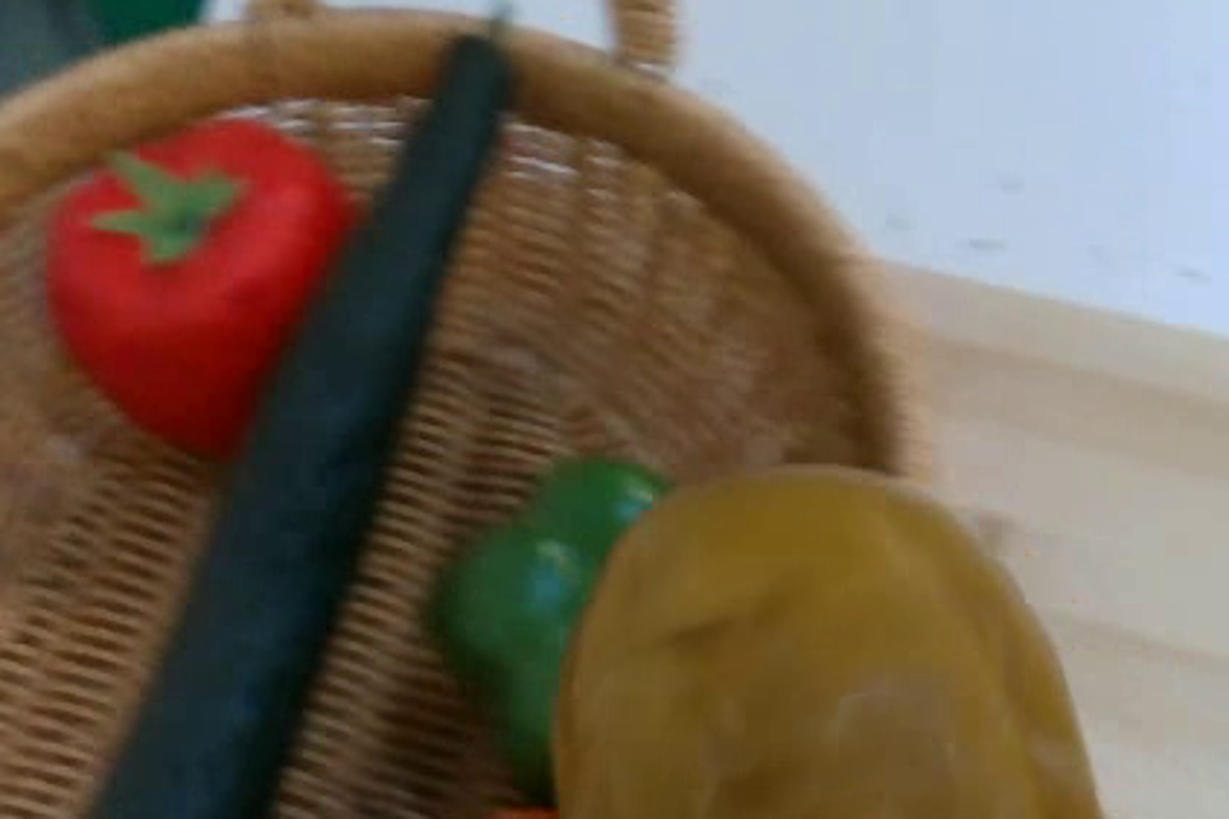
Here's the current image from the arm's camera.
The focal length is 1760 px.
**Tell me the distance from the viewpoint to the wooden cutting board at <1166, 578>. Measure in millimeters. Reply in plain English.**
Along the camera's viewing axis, the wooden cutting board at <1166, 578> is 421 millimeters out.

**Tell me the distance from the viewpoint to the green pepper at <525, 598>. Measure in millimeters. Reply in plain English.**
Along the camera's viewing axis, the green pepper at <525, 598> is 334 millimeters out.

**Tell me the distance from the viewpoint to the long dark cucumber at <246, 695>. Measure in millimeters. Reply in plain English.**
Along the camera's viewing axis, the long dark cucumber at <246, 695> is 370 millimeters out.

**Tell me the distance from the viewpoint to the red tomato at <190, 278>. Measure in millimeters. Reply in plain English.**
Along the camera's viewing axis, the red tomato at <190, 278> is 395 millimeters out.

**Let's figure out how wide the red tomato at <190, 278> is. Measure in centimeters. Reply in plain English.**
For the red tomato at <190, 278>, the width is 6.3 centimeters.

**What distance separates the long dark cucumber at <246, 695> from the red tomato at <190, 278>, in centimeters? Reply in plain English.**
Going straight from the long dark cucumber at <246, 695> to the red tomato at <190, 278> covers 9.7 centimeters.

